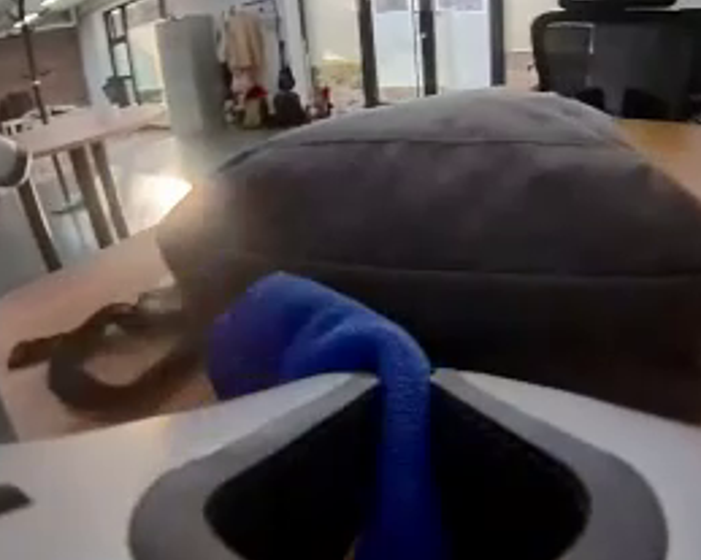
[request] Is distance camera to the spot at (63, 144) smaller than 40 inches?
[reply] no
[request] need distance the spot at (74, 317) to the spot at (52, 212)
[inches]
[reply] approximately 130.0 inches
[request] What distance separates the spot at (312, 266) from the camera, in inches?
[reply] approximately 7.1 inches
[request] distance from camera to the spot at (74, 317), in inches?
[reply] approximately 13.9 inches
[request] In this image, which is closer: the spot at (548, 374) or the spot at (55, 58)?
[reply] the spot at (548, 374)
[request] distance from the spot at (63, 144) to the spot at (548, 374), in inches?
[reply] approximately 68.0 inches
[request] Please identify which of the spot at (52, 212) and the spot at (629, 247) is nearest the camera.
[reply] the spot at (629, 247)
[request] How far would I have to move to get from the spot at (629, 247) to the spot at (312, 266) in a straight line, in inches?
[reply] approximately 5.1 inches
